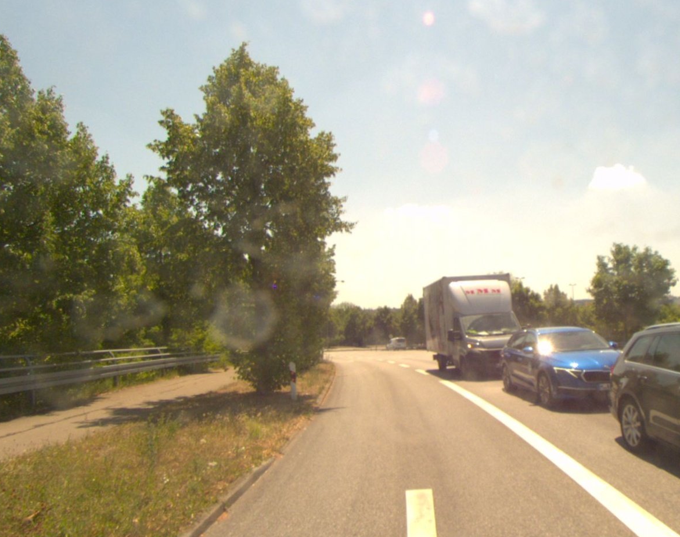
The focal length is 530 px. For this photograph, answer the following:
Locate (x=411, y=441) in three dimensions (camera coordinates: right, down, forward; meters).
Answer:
(1.12, 2.59, 7.65)

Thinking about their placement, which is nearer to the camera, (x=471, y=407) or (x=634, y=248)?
(x=471, y=407)

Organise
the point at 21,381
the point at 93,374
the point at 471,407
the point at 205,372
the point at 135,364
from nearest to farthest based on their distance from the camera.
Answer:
the point at 471,407 → the point at 21,381 → the point at 93,374 → the point at 135,364 → the point at 205,372

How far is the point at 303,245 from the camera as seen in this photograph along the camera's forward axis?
13054 mm

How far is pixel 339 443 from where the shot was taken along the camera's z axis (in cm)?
795

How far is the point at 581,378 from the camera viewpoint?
8.16 metres

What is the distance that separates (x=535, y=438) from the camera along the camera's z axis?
23.2ft

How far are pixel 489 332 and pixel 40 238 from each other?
12.2m

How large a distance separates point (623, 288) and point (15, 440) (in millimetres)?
41277

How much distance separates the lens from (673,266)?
3779cm

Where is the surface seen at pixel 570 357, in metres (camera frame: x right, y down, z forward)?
(4.36, 1.65, 9.16)

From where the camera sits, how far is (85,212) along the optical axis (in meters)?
14.6

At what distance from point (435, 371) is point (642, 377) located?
1515 centimetres

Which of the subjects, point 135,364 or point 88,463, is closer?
point 88,463

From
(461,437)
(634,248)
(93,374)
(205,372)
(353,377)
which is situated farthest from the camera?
(634,248)

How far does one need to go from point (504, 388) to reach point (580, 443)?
5254mm

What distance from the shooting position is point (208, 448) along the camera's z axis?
7.51 meters

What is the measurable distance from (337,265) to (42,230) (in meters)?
12.2

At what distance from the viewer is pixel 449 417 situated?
9.43 meters

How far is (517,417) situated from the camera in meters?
8.81

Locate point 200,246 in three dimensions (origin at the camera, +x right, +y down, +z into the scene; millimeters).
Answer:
(-2962, -430, 13000)

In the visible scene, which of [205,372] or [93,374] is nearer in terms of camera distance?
[93,374]

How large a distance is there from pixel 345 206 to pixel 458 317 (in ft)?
17.9
